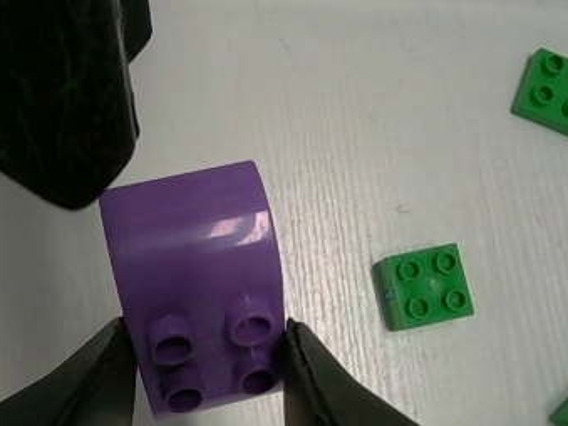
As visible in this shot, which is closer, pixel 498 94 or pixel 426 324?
pixel 426 324

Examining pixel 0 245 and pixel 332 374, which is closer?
pixel 332 374

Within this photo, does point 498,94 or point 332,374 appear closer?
point 332,374

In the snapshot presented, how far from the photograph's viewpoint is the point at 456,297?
279 mm

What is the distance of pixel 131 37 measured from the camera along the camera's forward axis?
0.490 feet

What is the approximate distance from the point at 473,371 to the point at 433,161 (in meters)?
0.10

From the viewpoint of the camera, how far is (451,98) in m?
0.32

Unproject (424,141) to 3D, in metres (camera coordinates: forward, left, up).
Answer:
(0.313, -0.065, 0.032)

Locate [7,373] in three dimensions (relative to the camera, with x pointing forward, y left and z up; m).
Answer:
(0.269, 0.119, -0.069)

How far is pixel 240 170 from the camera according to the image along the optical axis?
129mm

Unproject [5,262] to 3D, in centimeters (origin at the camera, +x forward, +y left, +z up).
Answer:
(27.9, 12.2, -2.2)

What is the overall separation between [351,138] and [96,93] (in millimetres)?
241

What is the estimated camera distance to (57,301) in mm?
278

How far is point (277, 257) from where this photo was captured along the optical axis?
4.92 inches

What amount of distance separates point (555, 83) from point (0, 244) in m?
0.26

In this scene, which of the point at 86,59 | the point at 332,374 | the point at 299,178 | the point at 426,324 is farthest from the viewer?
the point at 299,178

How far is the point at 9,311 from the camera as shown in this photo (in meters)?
0.28

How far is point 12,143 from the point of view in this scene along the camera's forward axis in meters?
0.08

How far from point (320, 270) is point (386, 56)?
4.23 inches

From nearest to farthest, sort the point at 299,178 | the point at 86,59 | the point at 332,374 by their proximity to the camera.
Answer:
the point at 86,59
the point at 332,374
the point at 299,178

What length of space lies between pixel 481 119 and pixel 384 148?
0.161 ft

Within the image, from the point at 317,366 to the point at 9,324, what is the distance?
8.06 inches

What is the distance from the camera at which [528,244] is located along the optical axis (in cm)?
30.7
